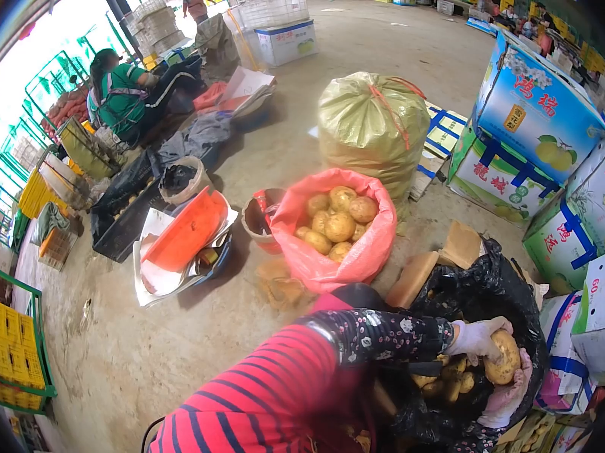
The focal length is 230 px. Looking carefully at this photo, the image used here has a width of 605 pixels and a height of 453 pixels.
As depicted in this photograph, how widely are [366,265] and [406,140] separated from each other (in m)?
0.30

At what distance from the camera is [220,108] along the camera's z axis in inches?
48.44

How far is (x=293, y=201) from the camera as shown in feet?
1.83

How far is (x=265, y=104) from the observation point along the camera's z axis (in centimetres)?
137.9

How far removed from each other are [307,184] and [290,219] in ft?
0.33

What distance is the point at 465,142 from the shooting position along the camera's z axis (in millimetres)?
854

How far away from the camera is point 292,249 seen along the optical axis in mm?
500

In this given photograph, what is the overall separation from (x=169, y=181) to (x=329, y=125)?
2.593 ft

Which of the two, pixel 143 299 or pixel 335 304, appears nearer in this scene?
pixel 335 304

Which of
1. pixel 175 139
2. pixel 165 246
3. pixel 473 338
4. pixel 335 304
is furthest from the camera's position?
pixel 175 139

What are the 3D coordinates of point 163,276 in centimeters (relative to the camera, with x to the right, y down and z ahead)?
(-49.4, 17.6, 70.7)

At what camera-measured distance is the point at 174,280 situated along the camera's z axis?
0.71m

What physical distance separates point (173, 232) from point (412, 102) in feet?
2.39

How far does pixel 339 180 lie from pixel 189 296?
2.544 ft

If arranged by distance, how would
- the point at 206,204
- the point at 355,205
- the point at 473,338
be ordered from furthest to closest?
the point at 206,204 → the point at 355,205 → the point at 473,338

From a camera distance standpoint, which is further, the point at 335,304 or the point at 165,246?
the point at 165,246

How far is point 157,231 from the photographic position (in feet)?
2.74

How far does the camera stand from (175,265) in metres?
0.67

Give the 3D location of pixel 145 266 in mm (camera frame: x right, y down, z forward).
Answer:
(-581, 148, 713)

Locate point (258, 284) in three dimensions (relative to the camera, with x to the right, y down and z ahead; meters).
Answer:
(-0.165, 0.220, 0.853)

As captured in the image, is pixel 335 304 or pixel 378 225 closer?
pixel 335 304

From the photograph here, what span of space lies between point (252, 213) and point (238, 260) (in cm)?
20.5

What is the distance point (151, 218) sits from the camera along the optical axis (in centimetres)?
80.9
